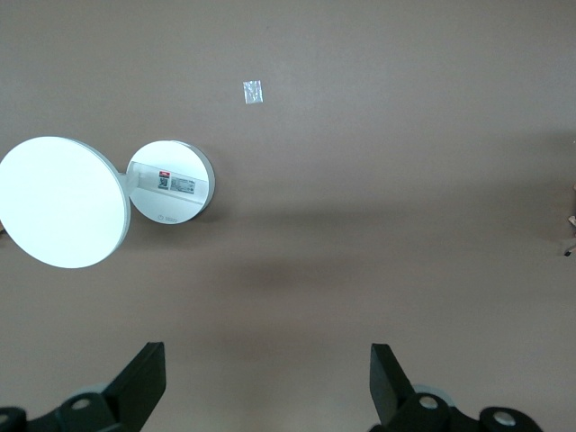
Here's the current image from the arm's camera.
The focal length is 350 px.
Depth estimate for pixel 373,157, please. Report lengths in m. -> ~0.508 m
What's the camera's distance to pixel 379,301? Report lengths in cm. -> ~55.5 cm
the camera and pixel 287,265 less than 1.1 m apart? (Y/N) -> Y
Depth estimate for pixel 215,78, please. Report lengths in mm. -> ~488 mm
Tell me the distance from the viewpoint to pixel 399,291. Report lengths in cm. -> ~55.1 cm
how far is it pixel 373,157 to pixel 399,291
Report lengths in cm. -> ~21.5 cm
